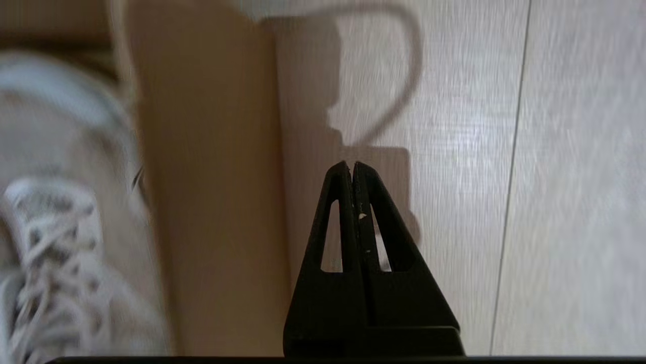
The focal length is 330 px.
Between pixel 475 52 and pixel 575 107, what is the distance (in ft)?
0.222

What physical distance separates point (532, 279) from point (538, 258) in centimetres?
1.5

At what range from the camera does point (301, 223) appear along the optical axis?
21.1 cm

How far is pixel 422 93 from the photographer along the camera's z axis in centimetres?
19.4

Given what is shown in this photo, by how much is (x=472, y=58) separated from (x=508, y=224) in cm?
10.6

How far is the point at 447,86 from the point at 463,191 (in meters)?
0.066

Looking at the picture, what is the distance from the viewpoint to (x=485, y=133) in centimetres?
19.6

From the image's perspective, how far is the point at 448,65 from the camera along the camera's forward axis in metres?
0.189

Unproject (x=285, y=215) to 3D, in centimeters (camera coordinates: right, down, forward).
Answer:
(-2.4, 2.1, 20.7)

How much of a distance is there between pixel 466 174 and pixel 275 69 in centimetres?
13.5

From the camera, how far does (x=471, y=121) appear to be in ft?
0.641

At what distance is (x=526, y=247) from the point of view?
207 millimetres

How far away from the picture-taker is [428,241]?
21.4cm

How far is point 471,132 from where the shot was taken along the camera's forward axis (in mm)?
197

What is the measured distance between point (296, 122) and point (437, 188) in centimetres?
9.9

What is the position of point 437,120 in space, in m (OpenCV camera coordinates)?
(0.070, -0.038, 0.197)

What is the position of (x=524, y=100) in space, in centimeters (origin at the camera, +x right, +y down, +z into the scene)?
(11.9, -4.8, 18.9)

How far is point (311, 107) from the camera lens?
0.198m
